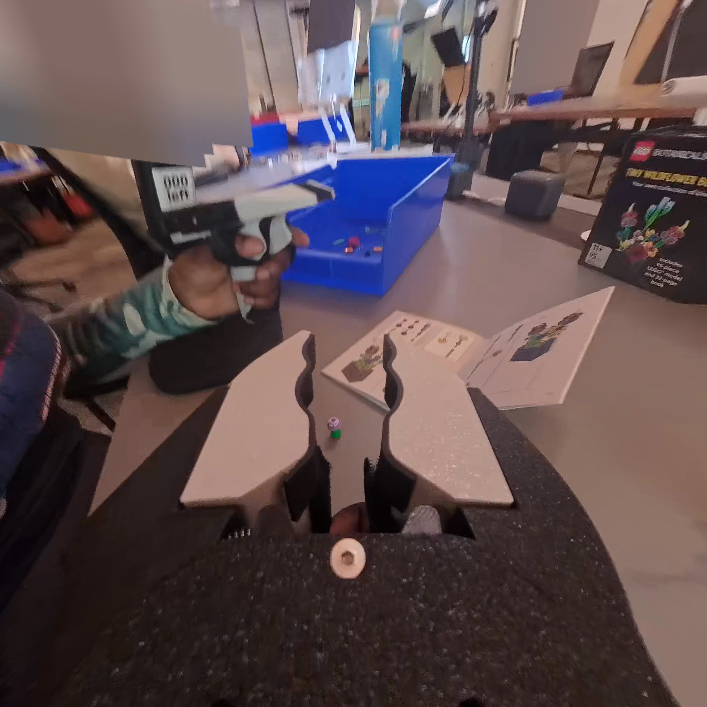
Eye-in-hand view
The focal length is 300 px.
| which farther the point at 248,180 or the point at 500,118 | The point at 500,118 |
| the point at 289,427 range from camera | 0.079 m |
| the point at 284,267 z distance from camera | 0.274 m |
